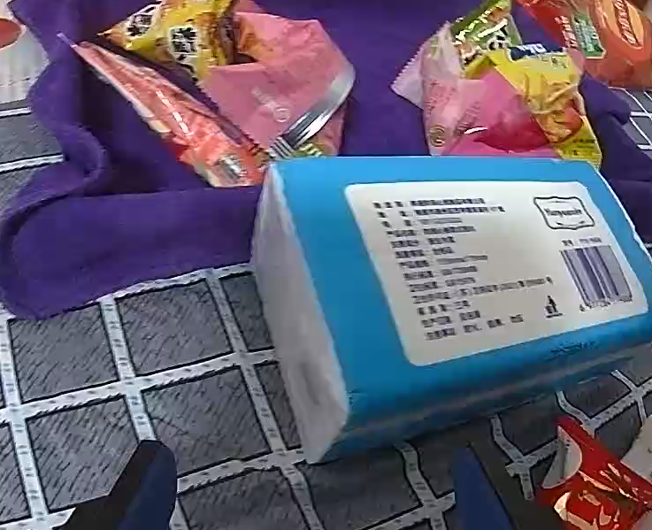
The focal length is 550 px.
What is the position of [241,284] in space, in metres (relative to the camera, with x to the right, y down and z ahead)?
(-0.033, 0.008, 0.213)

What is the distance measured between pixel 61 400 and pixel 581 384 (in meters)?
0.22

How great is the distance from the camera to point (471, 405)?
0.573 feet

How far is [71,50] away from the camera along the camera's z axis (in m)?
0.22

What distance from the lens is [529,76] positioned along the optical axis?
27.3 cm

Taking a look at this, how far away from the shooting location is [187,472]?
0.537 feet

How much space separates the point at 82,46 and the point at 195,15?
57 millimetres

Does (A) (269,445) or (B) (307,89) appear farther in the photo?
(B) (307,89)

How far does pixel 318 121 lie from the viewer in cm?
22.7

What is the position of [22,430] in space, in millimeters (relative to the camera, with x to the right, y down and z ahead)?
(-102, 54, 156)

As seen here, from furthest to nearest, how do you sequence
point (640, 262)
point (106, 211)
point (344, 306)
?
point (640, 262) > point (106, 211) > point (344, 306)

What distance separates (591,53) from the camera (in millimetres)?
397

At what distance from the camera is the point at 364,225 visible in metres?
0.17

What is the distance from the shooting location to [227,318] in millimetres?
202

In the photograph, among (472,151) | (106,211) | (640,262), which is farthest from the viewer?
(472,151)

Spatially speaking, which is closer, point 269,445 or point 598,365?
point 269,445

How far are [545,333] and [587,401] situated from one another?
0.271 feet

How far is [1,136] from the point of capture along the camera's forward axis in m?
0.22

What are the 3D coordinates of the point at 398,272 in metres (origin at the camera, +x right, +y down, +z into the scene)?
(0.021, 0.002, 0.160)

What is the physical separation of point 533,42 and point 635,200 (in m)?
0.16

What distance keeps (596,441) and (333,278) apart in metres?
0.13

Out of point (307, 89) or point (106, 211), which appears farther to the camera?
point (307, 89)

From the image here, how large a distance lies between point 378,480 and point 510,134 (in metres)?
0.20
